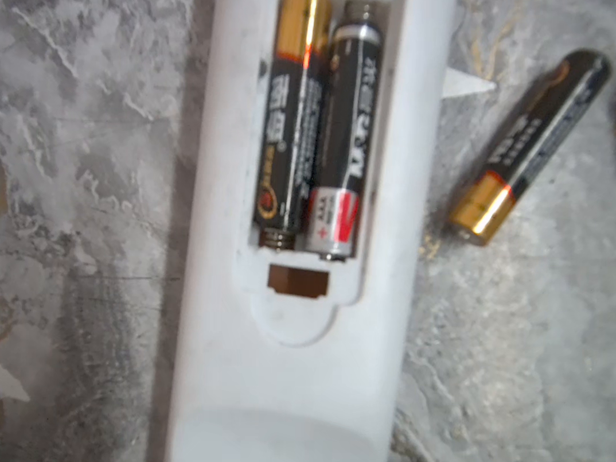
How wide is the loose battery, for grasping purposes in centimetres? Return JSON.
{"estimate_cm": 1.0}

